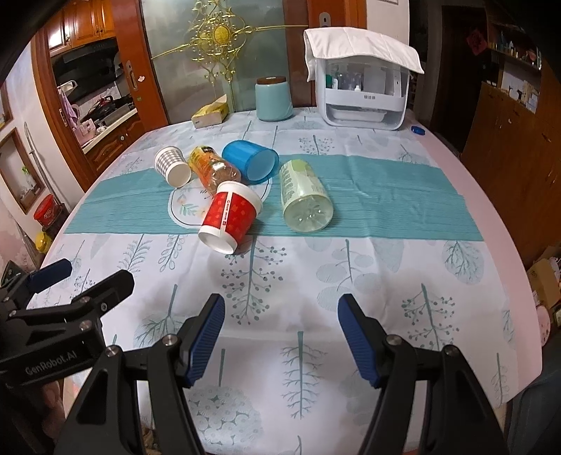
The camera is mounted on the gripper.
Query: The spot at pixel x=285, y=376 and the spot at pixel x=198, y=204: which of them is farther from the lens?
Result: the spot at pixel x=198, y=204
Query: The spot at pixel x=155, y=149 and the spot at pixel x=235, y=103: which of them is farther from the lens?
Result: the spot at pixel x=235, y=103
Query: The spot at pixel x=110, y=190 and the spot at pixel x=457, y=233: which of them is farther from the lens?
Result: the spot at pixel x=110, y=190
Query: Give me the depth of the spot at pixel x=304, y=154. Round it.
Result: 43 cm
Query: Find the real distance, not the image one, between the spot at pixel x=110, y=190 and the spot at pixel x=304, y=154. Round it.
Result: 52 cm
Query: The spot at pixel x=155, y=149 and the spot at pixel x=235, y=103: distance? Round it.
Result: 35 cm
